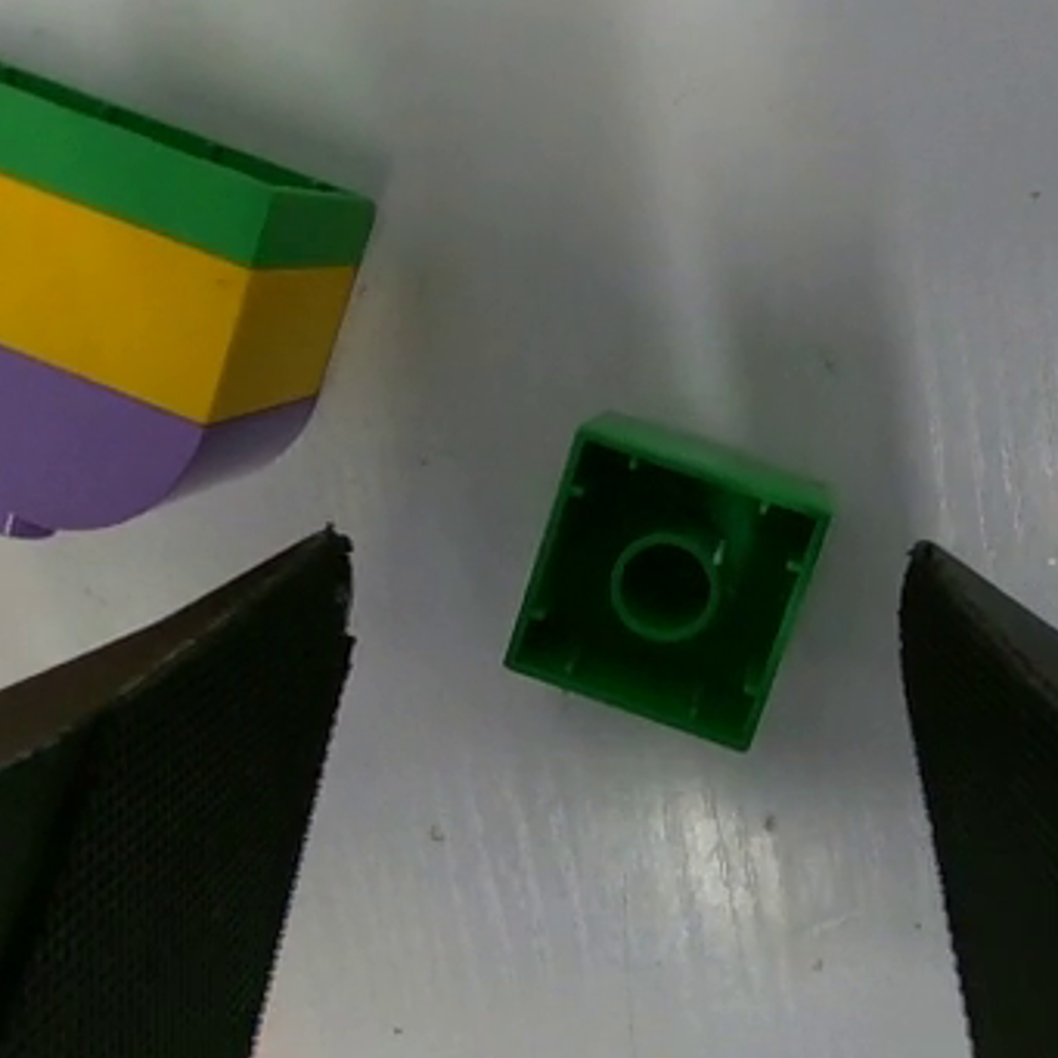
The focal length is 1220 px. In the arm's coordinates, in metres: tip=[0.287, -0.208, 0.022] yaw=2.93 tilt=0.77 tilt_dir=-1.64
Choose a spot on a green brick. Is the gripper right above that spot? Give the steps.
Green brick: at (684, 541)
Where the gripper would land: (636, 547)
Gap right in the image ≈ 0.007 m
Gap up in the image ≈ 0.001 m
Image right, in the arm's axes = (cos(yaw), sin(yaw)) = (cos(2.93), sin(2.93)) = (-0.978, 0.210)
Image up, in the arm's axes = (-sin(yaw), cos(yaw)) = (-0.210, -0.978)
Move = gap right × image right + gap up × image up = 0.007 × (-0.978, 0.210) + 0.001 × (-0.210, -0.978) = (-0.007, 0.000) m
New position = tip + move = (0.287, -0.208) + (-0.007, 0.000) = (0.280, -0.208) m
Length of the move = √((-0.007)² + 0.000²) = 0.007 m
Lined up (within 0.02 m)? 0.007 < 0.02, so yes
